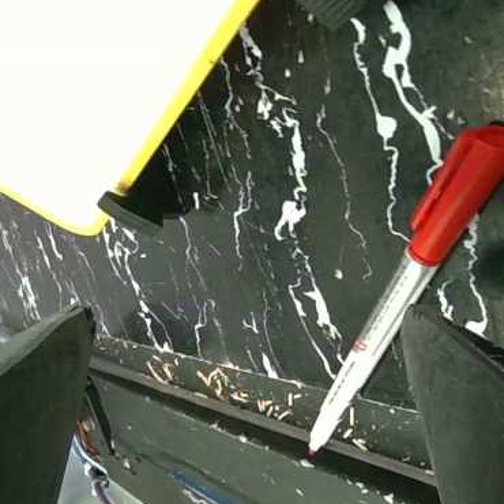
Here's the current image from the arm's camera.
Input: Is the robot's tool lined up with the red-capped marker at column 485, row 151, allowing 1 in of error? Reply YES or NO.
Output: NO
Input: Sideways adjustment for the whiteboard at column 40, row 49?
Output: left by 7.7 cm
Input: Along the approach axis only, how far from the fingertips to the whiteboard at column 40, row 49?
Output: about 10.2 cm
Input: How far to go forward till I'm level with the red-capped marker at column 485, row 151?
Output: about 2.2 cm
